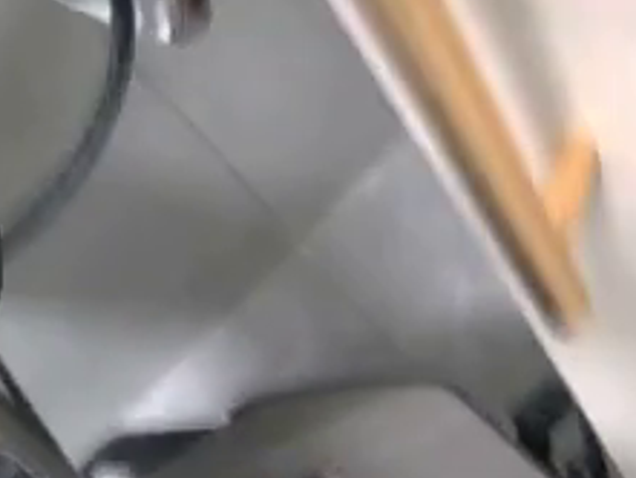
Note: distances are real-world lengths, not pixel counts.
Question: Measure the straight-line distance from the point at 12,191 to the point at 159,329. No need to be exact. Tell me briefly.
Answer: Roughly 0.25 m in a straight line.

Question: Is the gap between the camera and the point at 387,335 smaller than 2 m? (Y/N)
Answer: Y

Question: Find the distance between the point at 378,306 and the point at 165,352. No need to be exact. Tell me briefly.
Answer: I'd say 0.24 m.

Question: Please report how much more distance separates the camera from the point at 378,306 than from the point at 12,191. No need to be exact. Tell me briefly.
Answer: Around 0.14 m, I think.

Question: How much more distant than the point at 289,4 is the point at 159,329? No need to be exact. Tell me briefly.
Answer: Roughly 0.15 m farther from the camera.

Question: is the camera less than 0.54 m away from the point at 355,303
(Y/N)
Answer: N

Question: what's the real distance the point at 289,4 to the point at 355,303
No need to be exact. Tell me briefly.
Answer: Roughly 0.30 m in a straight line.

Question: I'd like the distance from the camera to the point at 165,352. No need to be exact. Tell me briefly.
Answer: The camera is 1.01 m from the point at 165,352.

